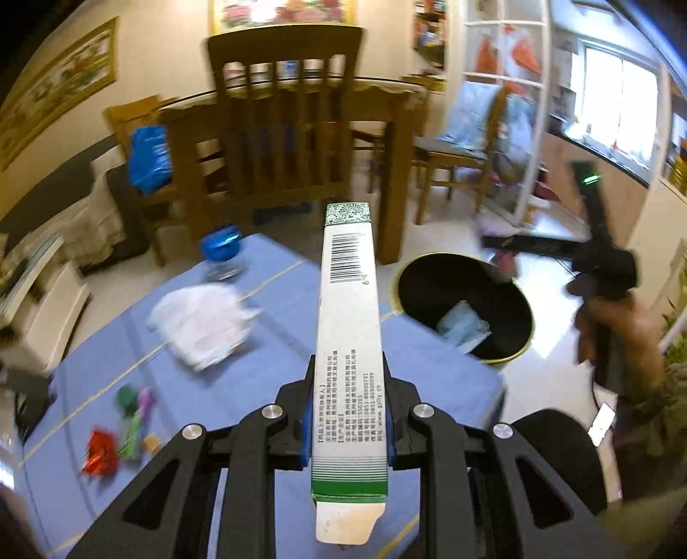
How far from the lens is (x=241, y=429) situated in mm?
67

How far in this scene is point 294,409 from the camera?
0.267ft

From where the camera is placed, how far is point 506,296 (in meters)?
0.417

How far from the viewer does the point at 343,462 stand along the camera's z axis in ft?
0.239

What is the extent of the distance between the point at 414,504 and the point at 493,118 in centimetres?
168.9

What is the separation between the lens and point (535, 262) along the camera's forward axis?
1270 mm

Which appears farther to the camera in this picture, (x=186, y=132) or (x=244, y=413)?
(x=186, y=132)

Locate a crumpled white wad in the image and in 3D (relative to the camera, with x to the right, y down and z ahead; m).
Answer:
(206, 326), at (-0.142, 0.029, 0.243)

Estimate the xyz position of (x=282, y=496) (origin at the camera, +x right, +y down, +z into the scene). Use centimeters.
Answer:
(-4.9, 15.6, 15.9)

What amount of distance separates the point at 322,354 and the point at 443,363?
190 millimetres

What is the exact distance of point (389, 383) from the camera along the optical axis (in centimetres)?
9.4

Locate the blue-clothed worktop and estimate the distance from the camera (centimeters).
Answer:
(274, 326), 29.1 centimeters

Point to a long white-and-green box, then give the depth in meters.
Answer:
(349,345), 0.100 meters

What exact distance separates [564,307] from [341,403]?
1.447 metres

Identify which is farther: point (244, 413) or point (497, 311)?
point (497, 311)

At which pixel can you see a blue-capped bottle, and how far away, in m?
[223,254], 0.328 m

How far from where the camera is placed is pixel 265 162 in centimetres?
67.6

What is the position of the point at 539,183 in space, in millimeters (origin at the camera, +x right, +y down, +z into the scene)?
(1348, -790, 1339)

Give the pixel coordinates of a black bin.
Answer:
(465, 307)

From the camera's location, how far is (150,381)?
0.739 feet

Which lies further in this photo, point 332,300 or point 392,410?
point 332,300

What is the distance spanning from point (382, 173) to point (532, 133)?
50.67 inches
